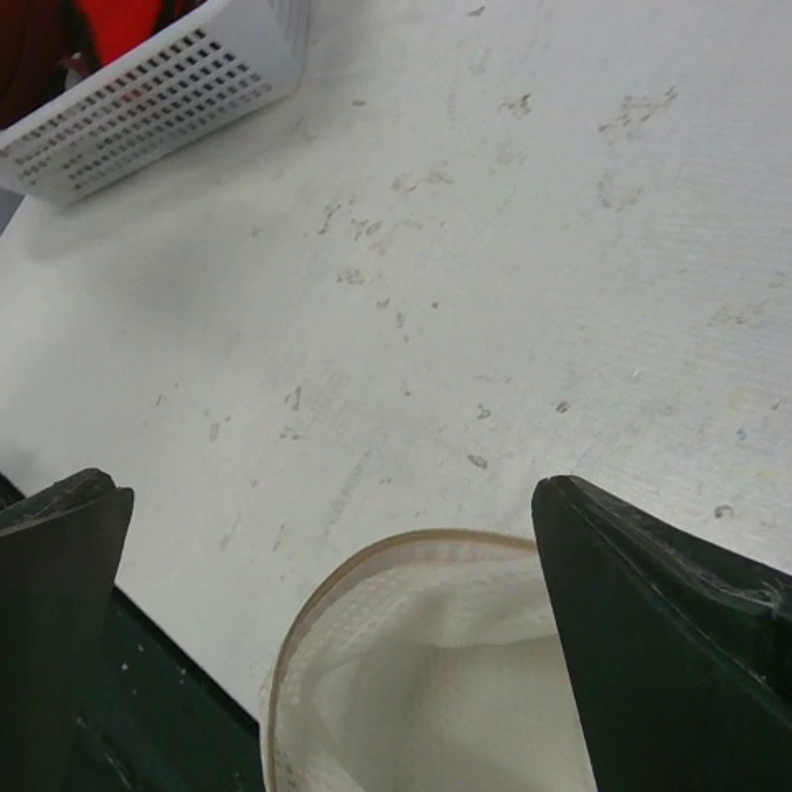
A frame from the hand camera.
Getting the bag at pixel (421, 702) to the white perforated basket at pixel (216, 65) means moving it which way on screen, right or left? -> left
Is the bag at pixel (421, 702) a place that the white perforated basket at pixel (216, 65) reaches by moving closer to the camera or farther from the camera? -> closer
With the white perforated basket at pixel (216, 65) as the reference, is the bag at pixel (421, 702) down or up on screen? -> down
